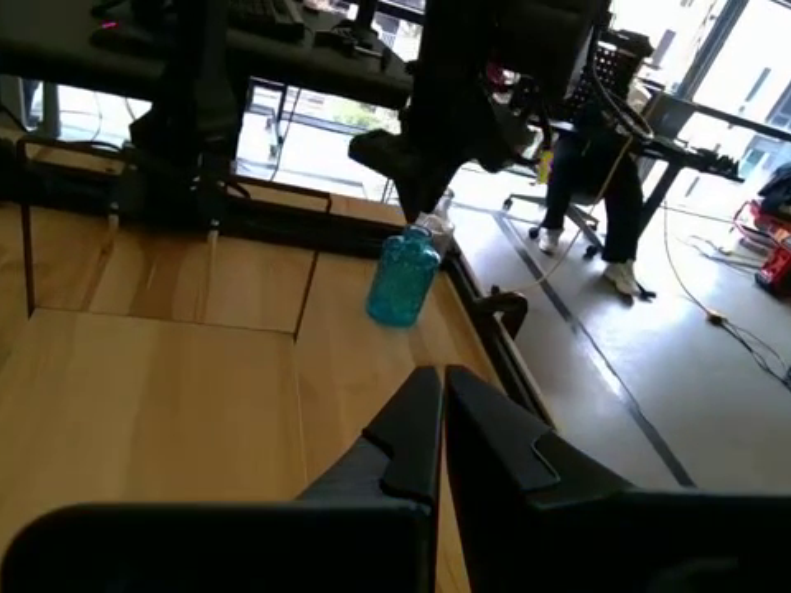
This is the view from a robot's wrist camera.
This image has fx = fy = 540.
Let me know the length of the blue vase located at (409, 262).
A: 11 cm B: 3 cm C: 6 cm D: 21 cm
A
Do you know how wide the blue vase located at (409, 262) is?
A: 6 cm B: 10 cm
A
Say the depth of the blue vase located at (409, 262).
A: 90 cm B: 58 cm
B
